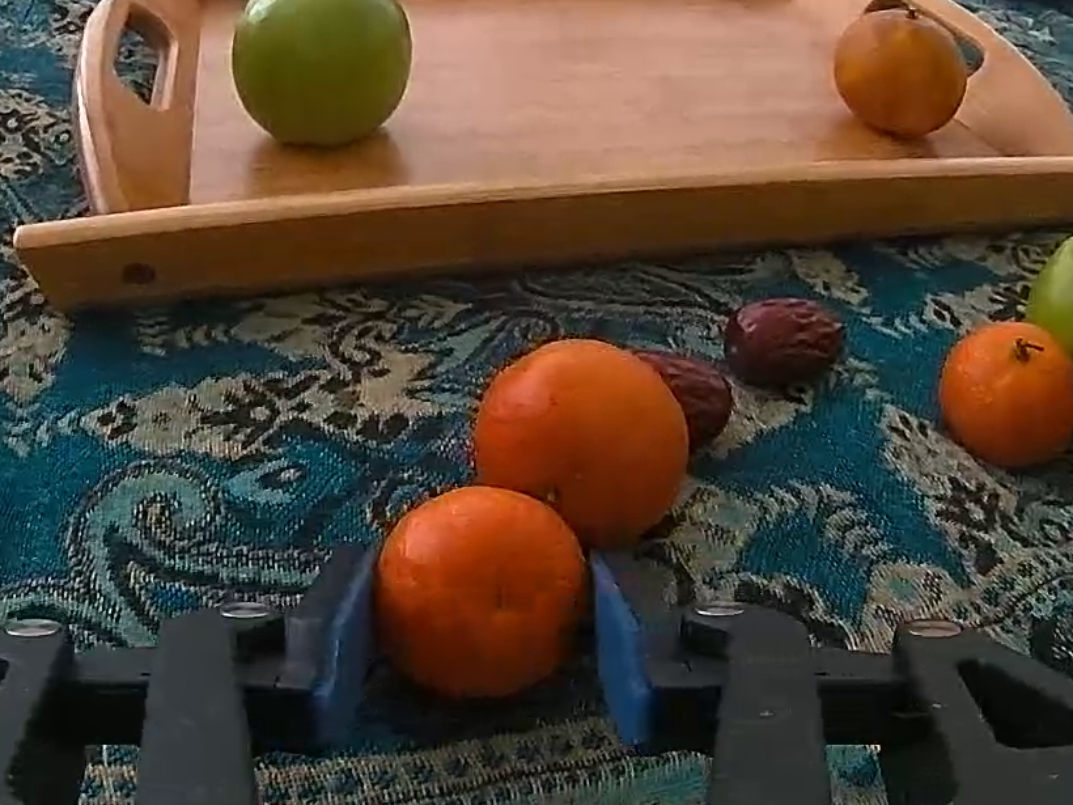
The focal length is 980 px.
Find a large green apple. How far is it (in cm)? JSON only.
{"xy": [322, 45], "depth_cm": 27.4}
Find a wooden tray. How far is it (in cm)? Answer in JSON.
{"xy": [598, 104], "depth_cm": 33.8}
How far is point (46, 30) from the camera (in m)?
0.407
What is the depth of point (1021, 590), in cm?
17.0
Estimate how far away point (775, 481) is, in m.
0.198
